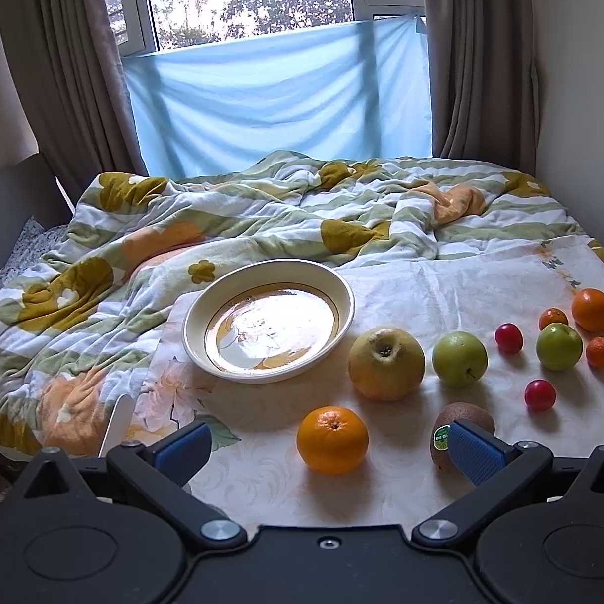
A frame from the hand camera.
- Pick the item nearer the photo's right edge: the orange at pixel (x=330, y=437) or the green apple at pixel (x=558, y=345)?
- the green apple
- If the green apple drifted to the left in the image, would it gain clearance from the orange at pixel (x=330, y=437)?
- no
